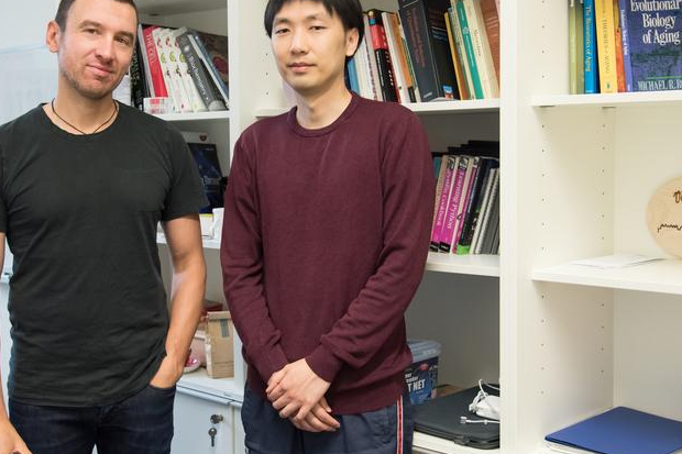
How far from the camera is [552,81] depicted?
1846 millimetres

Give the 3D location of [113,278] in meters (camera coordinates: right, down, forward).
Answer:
(-0.47, 0.11, 1.79)

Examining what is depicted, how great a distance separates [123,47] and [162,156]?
0.81 ft

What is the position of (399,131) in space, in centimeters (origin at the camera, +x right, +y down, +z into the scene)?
(12, -20, 178)

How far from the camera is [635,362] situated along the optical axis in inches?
81.5

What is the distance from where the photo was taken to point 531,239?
182cm

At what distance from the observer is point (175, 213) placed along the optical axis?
1.93 meters

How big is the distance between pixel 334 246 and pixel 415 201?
19 centimetres

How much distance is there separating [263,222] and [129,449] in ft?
1.85

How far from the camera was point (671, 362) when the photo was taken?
6.62 feet

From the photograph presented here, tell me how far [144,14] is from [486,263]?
1.48 m

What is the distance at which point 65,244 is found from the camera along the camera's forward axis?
175 centimetres

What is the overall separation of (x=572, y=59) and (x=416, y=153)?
1.36 ft

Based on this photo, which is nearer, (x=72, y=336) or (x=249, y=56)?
(x=72, y=336)

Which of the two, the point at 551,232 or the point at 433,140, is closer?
the point at 551,232

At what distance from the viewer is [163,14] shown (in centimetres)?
279

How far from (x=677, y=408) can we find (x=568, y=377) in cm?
28

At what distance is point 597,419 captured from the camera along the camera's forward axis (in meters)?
2.00

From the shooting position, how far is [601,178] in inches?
79.8

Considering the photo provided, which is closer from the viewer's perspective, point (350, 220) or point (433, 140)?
point (350, 220)

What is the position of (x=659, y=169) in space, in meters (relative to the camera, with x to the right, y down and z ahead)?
(0.72, -0.13, 2.00)
